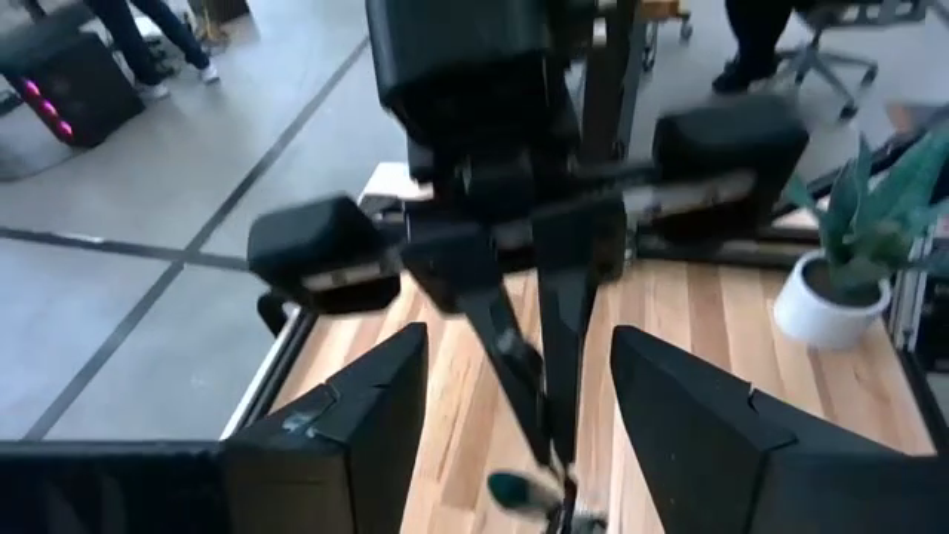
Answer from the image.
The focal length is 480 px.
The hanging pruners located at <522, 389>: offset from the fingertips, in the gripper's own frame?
right 0.004 m, then down 0.028 m, then forward 0.028 m
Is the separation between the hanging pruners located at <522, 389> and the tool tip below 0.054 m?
yes
